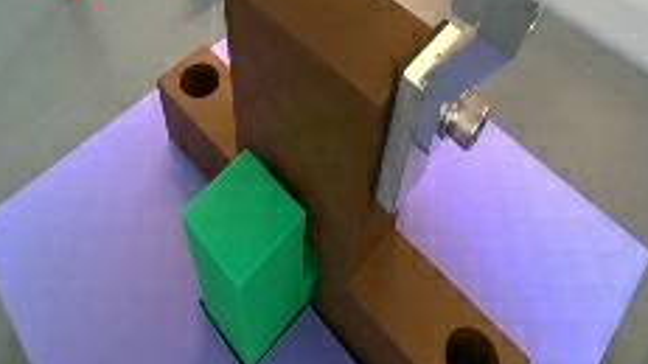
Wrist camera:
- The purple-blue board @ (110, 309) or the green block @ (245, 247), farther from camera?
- The purple-blue board.
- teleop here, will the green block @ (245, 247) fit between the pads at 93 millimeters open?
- Yep.
